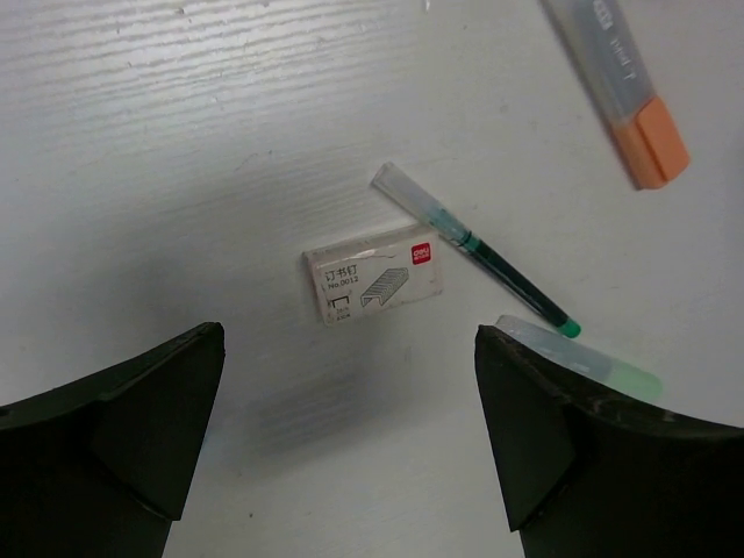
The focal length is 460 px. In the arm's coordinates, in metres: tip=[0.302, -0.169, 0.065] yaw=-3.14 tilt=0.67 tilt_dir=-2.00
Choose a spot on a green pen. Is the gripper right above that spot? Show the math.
Green pen: at (391, 179)
Where the gripper would land: (320, 299)
Offset right in the image ≈ 0.033 m
Offset up in the image ≈ 0.047 m
Image right, in the arm's axes = (cos(yaw), sin(yaw)) = (cos(-3.14), sin(-3.14)) = (-1.000, -0.002)
Image up, in the arm's axes = (-sin(yaw), cos(yaw)) = (0.002, -1.000)
Move = offset right * image right + offset up * image up = 0.033 * (-1.000, -0.002) + 0.047 * (0.002, -1.000) = (-0.033, -0.047) m
New position = tip + move = (0.302, -0.169) + (-0.033, -0.047) = (0.269, -0.216) m
Length of the move = sqrt((-0.033)^2 + (-0.047)^2) = 0.057 m
Lined up (within 0.02 m)? 0.057 >= 0.02, so no
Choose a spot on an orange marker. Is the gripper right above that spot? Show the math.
Orange marker: at (595, 29)
Where the gripper would land: (320, 299)
Offset right in the image ≈ 0.120 m
Offset up in the image ≈ 0.108 m
Image right, in the arm's axes = (cos(yaw), sin(yaw)) = (cos(-3.14), sin(-3.14)) = (-1.000, -0.002)
Image up, in the arm's axes = (-sin(yaw), cos(yaw)) = (0.002, -1.000)
Move = offset right * image right + offset up * image up = 0.120 * (-1.000, -0.002) + 0.108 * (0.002, -1.000) = (-0.120, -0.108) m
New position = tip + move = (0.302, -0.169) + (-0.120, -0.108) = (0.182, -0.277) m
Length of the move = sqrt((-0.120)^2 + (-0.108)^2) = 0.161 m
Lined up (within 0.02 m)? 0.161 >= 0.02, so no
